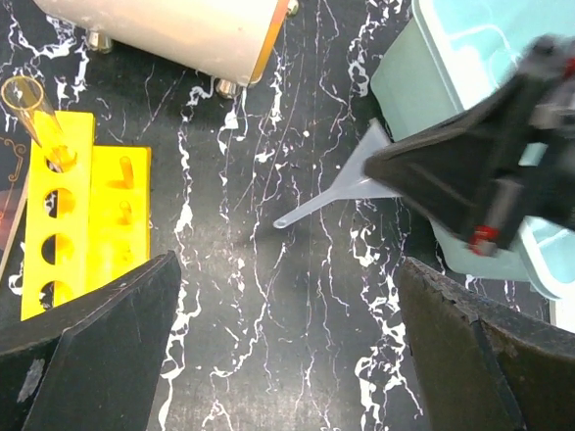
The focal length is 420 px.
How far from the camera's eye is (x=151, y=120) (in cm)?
40.9

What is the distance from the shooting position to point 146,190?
15.21 inches

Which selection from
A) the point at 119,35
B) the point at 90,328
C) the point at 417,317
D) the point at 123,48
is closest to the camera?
the point at 90,328

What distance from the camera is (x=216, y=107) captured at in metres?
0.429

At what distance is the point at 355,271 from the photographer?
0.442 meters

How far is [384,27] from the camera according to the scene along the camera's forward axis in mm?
502

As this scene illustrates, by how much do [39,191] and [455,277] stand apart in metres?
0.414

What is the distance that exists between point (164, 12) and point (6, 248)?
23.2 cm

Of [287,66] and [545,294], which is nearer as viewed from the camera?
[545,294]

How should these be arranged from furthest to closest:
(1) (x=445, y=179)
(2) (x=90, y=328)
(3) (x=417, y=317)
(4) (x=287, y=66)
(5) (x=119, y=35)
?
(4) (x=287, y=66) → (5) (x=119, y=35) → (1) (x=445, y=179) → (3) (x=417, y=317) → (2) (x=90, y=328)

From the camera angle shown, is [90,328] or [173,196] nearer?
[90,328]

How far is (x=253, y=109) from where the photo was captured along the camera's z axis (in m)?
0.440

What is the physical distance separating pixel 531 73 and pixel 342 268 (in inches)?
11.49

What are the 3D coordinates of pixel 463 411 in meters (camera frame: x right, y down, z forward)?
(0.039, 0.043, 0.092)

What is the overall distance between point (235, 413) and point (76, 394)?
1.111 ft

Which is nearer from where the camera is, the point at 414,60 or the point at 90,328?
the point at 90,328

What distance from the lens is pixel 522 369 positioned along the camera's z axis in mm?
69

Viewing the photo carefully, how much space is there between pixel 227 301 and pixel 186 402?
0.095m

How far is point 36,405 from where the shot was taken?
6.9cm

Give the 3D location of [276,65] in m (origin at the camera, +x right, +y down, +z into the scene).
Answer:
(-0.011, -0.162, 0.455)

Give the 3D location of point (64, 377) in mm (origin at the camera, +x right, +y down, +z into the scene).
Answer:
(-41, 30, 77)

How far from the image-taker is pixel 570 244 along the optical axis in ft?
1.412

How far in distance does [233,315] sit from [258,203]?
11.2 cm
